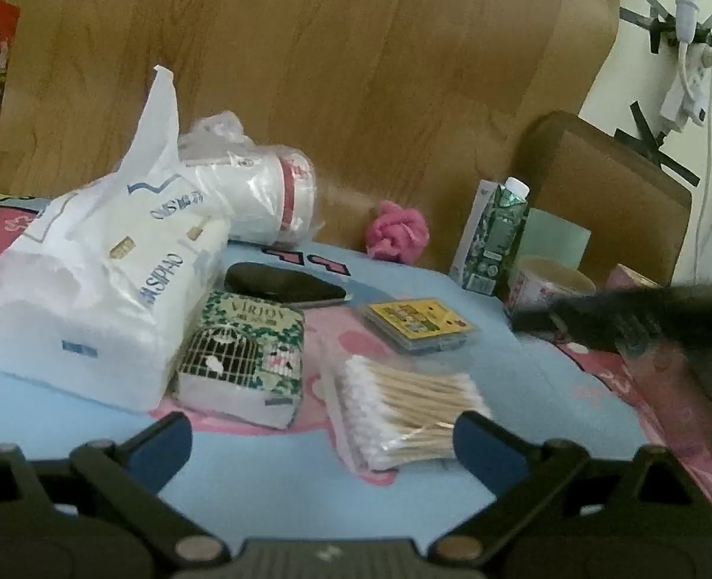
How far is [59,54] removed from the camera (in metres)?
0.337

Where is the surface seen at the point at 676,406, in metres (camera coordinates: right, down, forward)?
(0.272, 0.093, 0.287)

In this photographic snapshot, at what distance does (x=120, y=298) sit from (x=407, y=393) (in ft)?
0.448

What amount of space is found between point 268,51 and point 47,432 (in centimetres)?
39.8

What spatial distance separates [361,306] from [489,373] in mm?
106

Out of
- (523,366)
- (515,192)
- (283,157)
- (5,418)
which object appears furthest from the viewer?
(515,192)

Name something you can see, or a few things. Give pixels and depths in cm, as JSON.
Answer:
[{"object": "dark flat case", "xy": [286, 283], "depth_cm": 28.9}, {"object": "yellow-labelled flat box", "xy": [415, 322], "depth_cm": 30.3}, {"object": "big white tissue pack", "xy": [105, 292], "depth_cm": 14.6}, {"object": "pink fluffy ball", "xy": [398, 230], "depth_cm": 43.3}]

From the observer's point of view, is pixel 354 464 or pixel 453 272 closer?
pixel 354 464

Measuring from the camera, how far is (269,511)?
146 millimetres

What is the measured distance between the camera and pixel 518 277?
0.407 meters

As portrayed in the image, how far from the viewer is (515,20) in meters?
0.404

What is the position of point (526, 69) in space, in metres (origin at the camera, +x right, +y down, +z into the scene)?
(0.202, -0.257, 0.438)

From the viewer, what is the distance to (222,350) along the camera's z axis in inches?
7.36

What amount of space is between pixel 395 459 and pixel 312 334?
11.0cm

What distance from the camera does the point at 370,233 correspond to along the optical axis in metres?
0.435

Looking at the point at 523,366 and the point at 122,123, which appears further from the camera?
the point at 122,123

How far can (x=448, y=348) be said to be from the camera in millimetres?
310

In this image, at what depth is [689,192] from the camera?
0.549 metres
